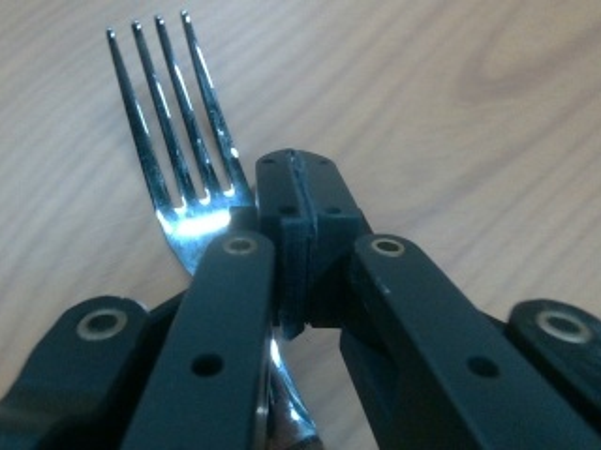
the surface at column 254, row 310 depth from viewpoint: 0.062 metres
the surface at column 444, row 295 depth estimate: 0.069 metres
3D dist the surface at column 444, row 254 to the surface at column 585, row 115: 0.068 metres
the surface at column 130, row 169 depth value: 0.097 metres
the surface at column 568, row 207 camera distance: 0.136 metres
